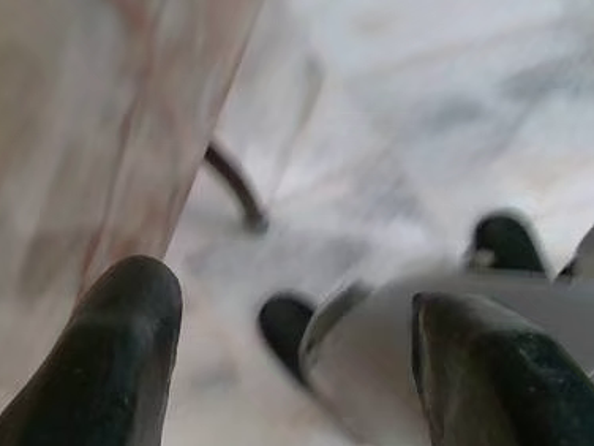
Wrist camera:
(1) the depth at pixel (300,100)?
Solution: 75.3 cm
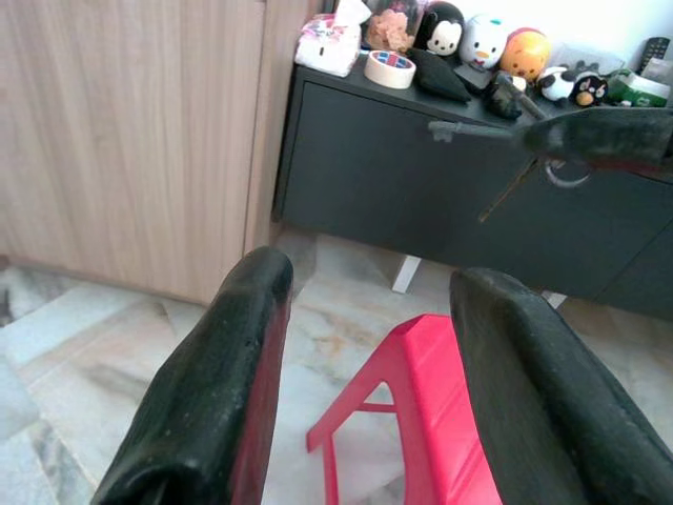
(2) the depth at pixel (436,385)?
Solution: 46.6 cm
